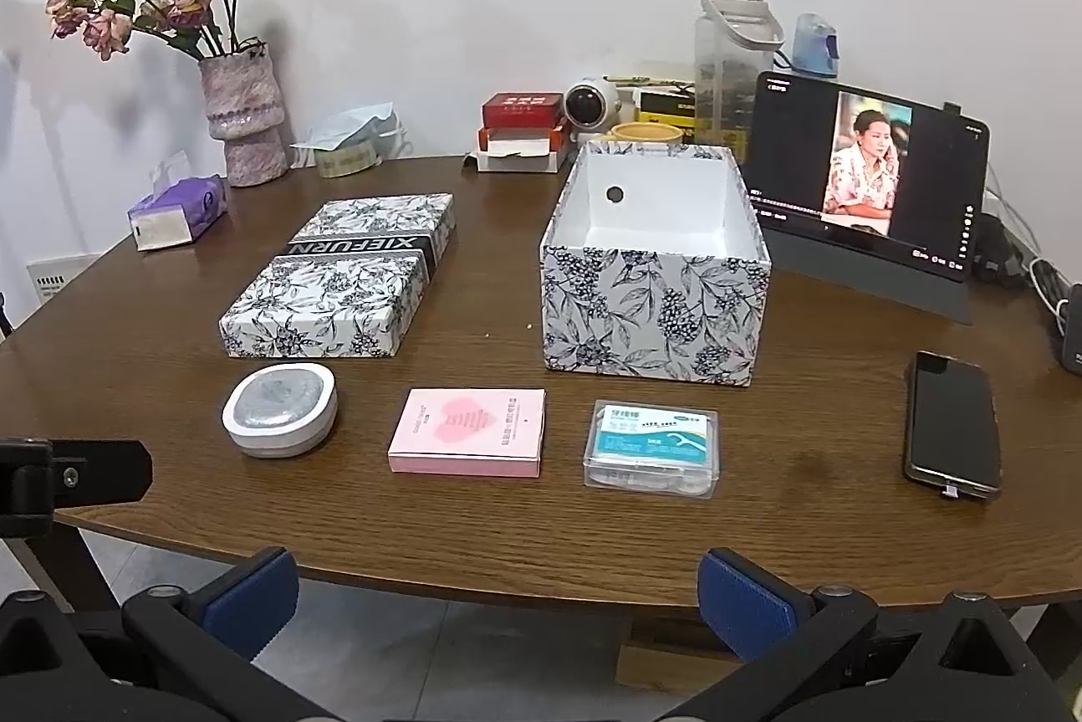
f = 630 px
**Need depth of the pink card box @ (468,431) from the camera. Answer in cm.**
approximately 39 centimeters

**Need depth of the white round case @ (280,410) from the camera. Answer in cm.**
approximately 40 centimeters

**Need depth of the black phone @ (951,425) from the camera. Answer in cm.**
approximately 36 centimeters

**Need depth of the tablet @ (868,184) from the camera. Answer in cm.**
approximately 57 centimeters

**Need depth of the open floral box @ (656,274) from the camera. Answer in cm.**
approximately 39 centimeters

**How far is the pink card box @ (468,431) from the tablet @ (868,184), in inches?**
approximately 21 inches

